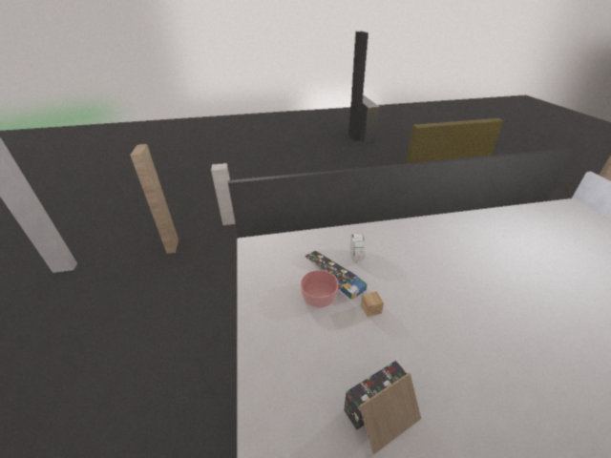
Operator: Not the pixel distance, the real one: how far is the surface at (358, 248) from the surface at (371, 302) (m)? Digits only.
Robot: 0.19
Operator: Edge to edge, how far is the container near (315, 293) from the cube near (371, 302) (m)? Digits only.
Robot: 0.07
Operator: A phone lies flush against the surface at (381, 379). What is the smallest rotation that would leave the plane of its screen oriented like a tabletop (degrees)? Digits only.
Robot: 0
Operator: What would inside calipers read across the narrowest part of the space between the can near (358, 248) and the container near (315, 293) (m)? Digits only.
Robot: 0.11
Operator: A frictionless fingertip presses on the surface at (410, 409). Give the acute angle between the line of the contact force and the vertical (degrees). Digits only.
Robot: 60
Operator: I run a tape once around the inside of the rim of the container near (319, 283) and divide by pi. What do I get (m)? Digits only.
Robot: 0.10
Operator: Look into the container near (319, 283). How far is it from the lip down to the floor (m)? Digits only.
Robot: 0.04
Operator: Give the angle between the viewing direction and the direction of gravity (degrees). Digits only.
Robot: 54
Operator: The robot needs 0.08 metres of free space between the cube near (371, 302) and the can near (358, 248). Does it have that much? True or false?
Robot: True
